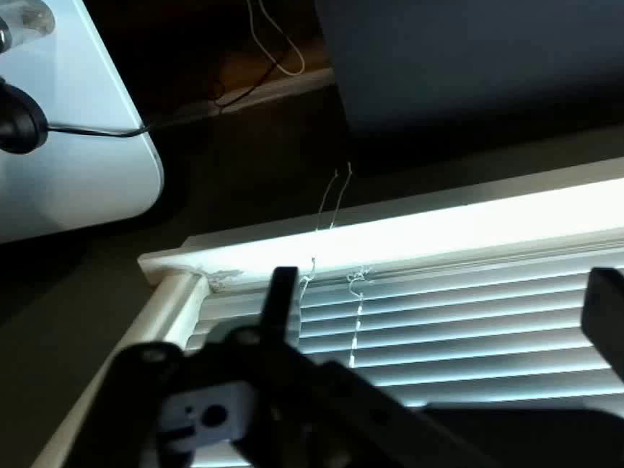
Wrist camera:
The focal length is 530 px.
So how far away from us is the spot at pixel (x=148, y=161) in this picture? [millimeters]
715 mm

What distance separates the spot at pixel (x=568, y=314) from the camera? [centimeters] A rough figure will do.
44 cm

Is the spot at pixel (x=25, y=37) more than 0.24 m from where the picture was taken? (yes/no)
yes

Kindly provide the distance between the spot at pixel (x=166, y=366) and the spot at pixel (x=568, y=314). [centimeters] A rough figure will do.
42 cm

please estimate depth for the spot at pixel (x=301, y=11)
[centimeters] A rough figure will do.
127 cm

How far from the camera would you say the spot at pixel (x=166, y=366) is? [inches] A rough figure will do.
4 in

